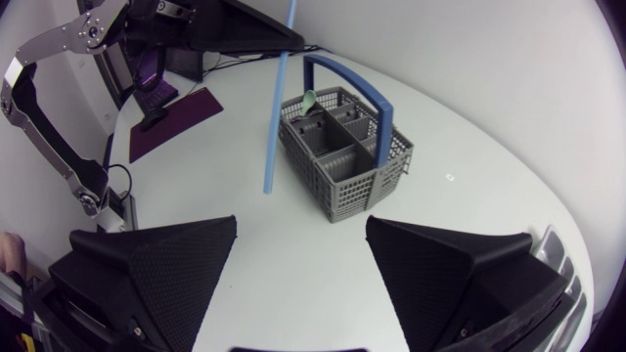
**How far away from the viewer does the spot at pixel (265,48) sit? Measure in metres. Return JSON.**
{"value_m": 0.150}

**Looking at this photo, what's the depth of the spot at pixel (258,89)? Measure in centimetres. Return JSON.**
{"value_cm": 71.0}

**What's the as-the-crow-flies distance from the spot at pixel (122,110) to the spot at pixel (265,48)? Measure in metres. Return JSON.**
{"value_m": 1.100}

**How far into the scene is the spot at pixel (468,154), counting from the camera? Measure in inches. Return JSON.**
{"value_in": 17.5}

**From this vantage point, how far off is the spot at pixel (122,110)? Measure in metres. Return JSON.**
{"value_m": 0.804}

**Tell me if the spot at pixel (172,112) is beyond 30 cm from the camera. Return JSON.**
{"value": true}

